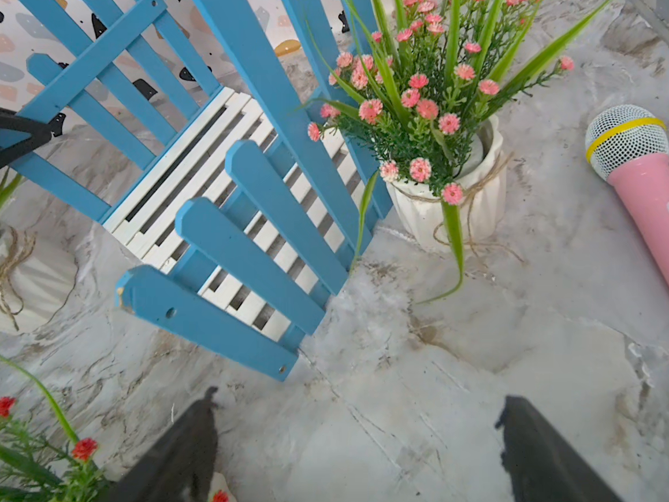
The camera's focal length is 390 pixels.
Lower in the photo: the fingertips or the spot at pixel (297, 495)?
the spot at pixel (297, 495)
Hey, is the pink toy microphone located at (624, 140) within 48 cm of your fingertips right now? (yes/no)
yes
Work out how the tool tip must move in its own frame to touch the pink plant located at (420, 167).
right by 2.8 cm, up by 1.4 cm and forward by 11.6 cm
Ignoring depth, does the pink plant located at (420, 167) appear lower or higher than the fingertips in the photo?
higher
